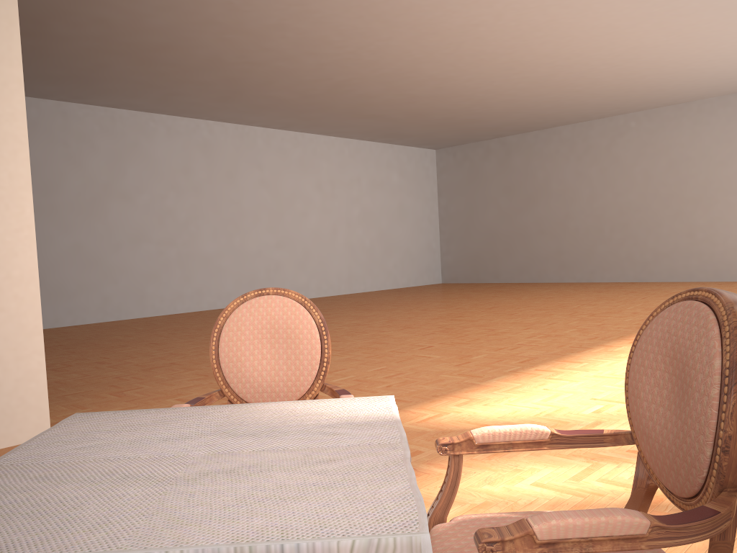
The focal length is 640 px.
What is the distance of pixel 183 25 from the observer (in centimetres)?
803

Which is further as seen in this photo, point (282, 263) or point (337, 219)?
point (337, 219)

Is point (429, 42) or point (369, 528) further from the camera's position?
point (429, 42)

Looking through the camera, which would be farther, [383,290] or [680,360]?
[383,290]

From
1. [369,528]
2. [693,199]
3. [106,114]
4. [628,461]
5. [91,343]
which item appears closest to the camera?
[369,528]

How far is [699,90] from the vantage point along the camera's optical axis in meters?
13.1

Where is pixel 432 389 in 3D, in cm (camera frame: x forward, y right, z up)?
(469, 47, -78)

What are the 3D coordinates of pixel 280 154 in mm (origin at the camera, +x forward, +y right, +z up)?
(14877, -2055, 3025)

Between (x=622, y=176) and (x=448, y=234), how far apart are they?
5356mm

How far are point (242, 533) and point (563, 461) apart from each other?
2489 mm

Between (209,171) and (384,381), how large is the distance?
9649 millimetres

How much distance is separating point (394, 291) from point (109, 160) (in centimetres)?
764

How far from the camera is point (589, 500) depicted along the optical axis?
2542 millimetres

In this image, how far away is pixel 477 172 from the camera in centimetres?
1812

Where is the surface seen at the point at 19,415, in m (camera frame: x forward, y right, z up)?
(3.79, -2.08, -0.78)

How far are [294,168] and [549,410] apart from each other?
12.1 meters

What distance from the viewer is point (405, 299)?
44.2ft

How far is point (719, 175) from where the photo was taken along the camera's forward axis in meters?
13.9

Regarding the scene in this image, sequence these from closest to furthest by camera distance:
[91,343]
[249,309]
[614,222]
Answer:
[249,309] < [91,343] < [614,222]

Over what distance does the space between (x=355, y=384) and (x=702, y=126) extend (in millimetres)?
12426

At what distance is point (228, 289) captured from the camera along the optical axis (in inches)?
545

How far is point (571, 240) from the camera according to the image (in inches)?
642

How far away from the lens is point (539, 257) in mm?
16966
